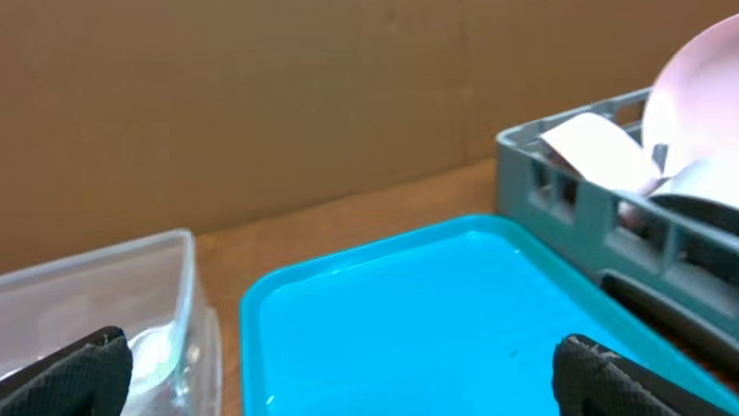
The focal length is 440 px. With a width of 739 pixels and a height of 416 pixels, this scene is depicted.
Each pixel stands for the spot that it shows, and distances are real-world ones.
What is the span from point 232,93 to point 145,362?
0.366 metres

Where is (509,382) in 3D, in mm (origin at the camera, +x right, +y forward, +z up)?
(102, 334, -128)

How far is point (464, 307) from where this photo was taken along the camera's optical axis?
410mm

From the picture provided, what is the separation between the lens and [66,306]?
15.18 inches

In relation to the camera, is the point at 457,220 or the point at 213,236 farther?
the point at 213,236

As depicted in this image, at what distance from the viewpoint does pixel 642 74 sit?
697mm

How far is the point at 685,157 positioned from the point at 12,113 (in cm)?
72.5

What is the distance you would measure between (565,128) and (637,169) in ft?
0.228

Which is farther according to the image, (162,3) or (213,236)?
(213,236)

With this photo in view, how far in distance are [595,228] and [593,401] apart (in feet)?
1.107

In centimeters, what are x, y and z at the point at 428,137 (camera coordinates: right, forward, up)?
(8.4, 64.0, 10.2)

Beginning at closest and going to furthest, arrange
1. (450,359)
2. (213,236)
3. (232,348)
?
(450,359)
(232,348)
(213,236)

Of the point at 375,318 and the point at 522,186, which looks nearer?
the point at 375,318

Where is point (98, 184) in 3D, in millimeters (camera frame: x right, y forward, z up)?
(-350, 549, 30)

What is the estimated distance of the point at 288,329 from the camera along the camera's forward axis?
416 mm

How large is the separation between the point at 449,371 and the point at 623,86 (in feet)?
1.882

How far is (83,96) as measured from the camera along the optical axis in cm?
49.9

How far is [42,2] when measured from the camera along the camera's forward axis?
44.8 cm

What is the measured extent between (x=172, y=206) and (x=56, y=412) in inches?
22.07

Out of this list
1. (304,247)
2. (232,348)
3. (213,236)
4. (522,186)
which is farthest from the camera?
(213,236)

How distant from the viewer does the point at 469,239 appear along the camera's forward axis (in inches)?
19.87

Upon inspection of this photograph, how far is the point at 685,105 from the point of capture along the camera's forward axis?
0.441m

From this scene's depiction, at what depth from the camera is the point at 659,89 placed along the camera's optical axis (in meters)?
0.451
